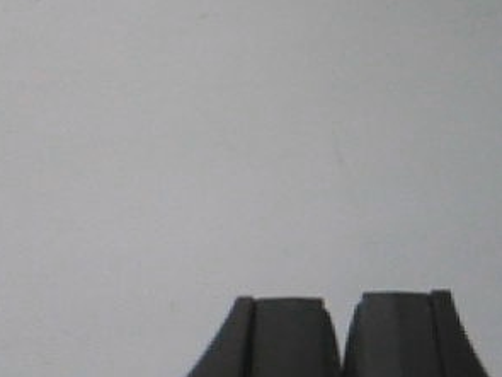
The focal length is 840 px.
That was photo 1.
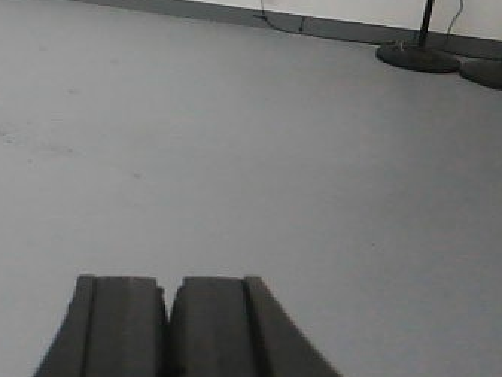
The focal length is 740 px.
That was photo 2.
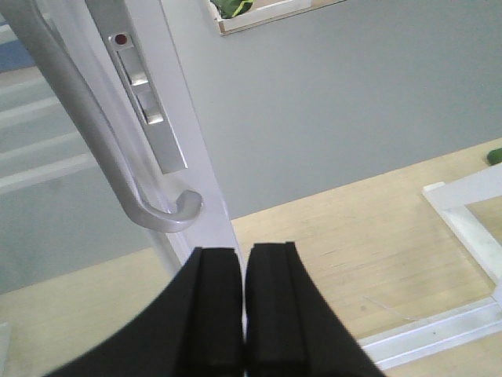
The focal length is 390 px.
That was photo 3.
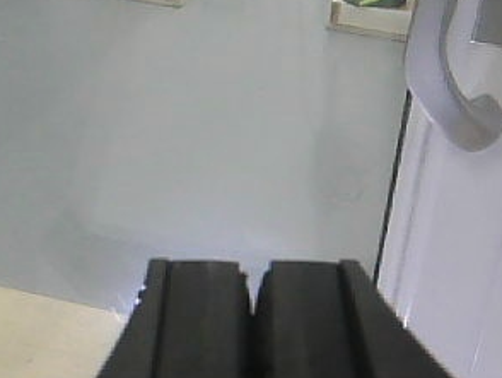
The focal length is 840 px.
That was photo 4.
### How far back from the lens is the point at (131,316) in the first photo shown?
~1.23 m

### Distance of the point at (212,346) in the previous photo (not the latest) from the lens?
~0.08 m

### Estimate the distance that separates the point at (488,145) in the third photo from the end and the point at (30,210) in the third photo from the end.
~1.66 m

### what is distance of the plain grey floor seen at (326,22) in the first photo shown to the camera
~1.83 m

